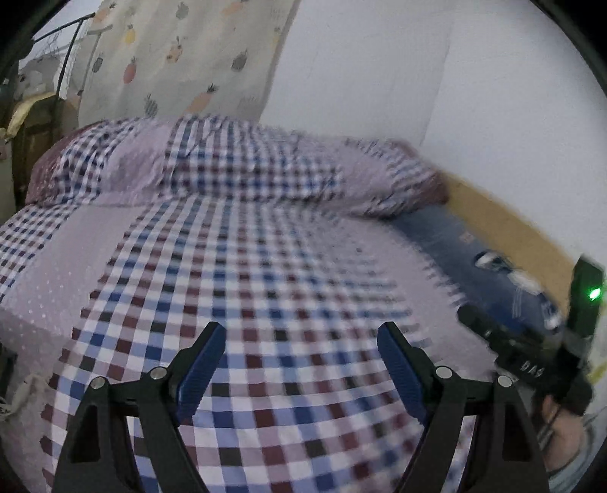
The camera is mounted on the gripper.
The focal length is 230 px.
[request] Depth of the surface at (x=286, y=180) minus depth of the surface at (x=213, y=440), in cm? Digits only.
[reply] 59.3
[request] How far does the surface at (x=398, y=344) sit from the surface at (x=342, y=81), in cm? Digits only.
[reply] 139.1
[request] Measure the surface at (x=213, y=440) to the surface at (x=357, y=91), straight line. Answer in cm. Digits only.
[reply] 153.2
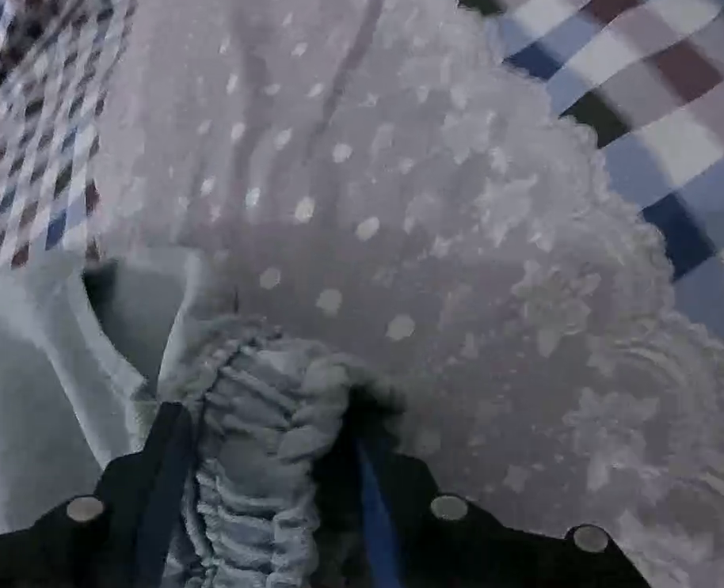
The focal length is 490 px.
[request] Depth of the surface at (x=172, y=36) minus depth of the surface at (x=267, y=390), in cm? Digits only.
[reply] 20.3
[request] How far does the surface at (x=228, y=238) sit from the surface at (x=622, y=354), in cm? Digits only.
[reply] 15.7
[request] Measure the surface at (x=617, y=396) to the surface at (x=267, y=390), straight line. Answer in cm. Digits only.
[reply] 8.7
